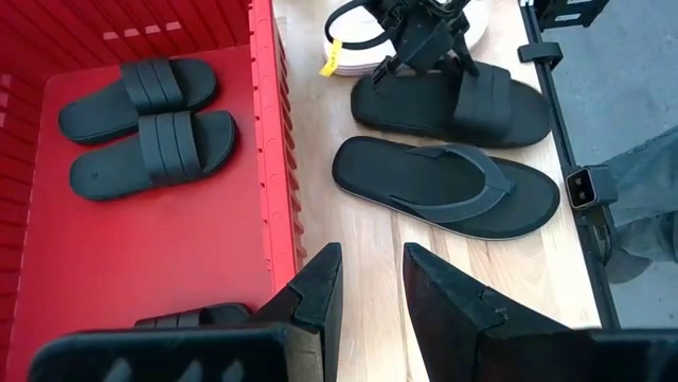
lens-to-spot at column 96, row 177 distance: 474mm
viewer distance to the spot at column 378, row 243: 455mm
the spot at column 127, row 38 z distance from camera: 515mm
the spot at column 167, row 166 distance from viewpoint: 452mm
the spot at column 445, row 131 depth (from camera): 461mm
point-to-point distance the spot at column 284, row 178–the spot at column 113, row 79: 463mm
